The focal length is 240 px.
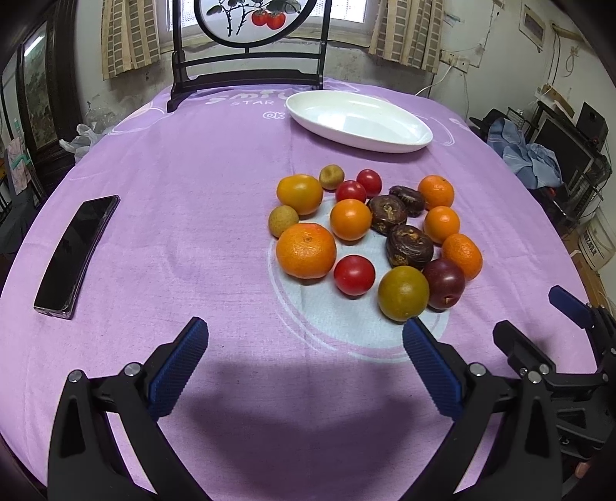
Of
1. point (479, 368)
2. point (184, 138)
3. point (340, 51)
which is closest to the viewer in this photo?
point (479, 368)

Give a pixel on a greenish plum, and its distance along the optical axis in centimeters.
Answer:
[403, 293], 14.4 centimeters

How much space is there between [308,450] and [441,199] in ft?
0.847

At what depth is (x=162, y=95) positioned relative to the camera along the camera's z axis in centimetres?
46.0

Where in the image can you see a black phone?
[75,254]

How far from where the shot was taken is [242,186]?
9.36 inches

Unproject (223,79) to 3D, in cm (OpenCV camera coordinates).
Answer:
(-19.3, -41.4, 42.6)

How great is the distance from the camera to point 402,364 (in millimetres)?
141

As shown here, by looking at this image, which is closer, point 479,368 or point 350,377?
point 479,368

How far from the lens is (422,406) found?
12.2 centimetres

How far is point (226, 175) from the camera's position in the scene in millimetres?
247

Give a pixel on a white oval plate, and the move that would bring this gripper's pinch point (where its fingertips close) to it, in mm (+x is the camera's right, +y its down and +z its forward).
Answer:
[358,121], offset (97, -274, 244)

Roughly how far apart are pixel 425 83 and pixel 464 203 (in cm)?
110.8

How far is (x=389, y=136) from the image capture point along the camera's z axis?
34.9cm

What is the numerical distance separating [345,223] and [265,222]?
0.071m

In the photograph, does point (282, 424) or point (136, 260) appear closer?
point (282, 424)

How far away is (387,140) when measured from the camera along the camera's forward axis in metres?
0.266

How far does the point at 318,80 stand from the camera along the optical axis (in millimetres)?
425

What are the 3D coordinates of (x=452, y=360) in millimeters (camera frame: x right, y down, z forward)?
(55, 40, 70)

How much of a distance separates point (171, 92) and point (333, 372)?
0.607 meters

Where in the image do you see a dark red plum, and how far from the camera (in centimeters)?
(444,283), 15.1 centimeters
